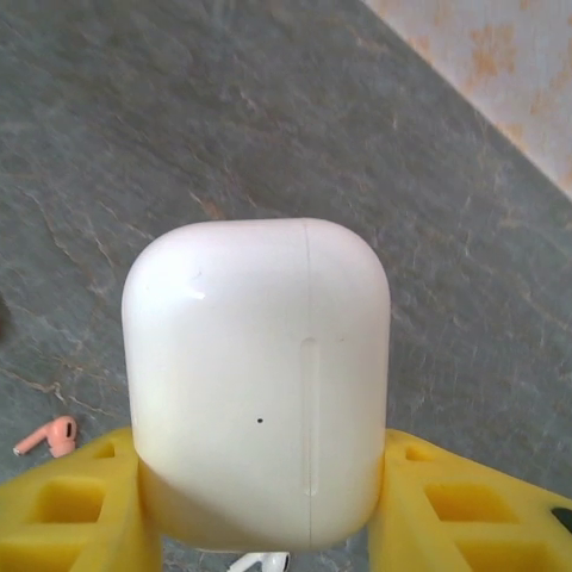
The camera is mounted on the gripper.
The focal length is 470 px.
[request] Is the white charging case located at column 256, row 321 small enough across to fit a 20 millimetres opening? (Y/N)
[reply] N
